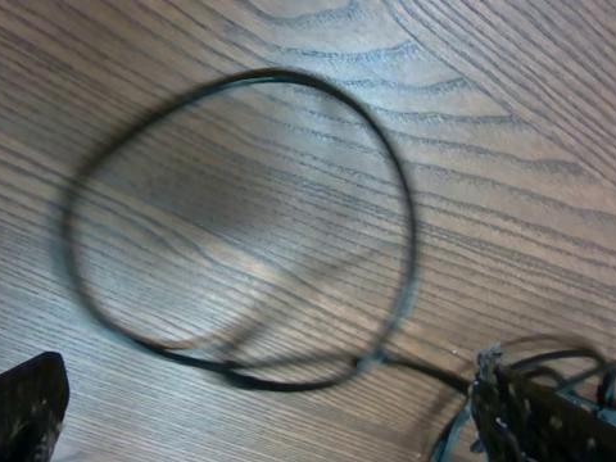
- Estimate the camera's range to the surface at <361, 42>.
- 18.2 centimetres
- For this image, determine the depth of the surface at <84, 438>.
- 23.4 centimetres
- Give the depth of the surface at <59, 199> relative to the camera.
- 18.2 centimetres
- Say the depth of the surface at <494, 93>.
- 20.2 centimetres
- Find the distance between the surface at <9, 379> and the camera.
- 7.2 centimetres
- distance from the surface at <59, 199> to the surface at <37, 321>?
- 6.8 centimetres
